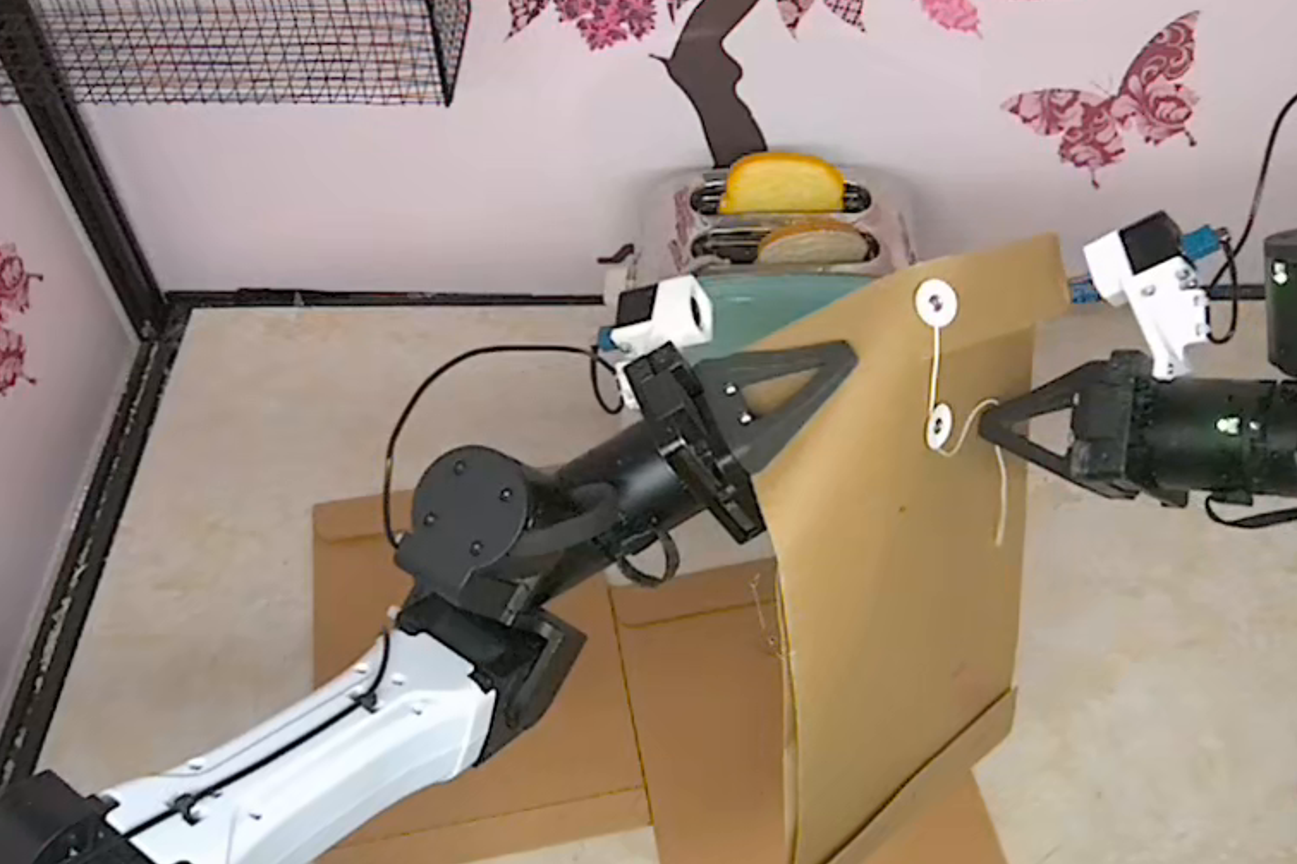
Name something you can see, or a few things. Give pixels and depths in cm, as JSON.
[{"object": "yellow bread slice", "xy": [777, 182], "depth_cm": 104.3}]
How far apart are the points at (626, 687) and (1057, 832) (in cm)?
33.2
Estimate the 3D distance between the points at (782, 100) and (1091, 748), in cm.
60.3
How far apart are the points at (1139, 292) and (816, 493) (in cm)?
20.4
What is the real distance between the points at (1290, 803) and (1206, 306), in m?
0.466
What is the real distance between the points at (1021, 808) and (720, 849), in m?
0.222
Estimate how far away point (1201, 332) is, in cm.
63.5
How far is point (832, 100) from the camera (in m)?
1.118
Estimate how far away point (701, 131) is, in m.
1.142
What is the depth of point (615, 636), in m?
0.990
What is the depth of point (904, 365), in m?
0.631
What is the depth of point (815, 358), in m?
0.626
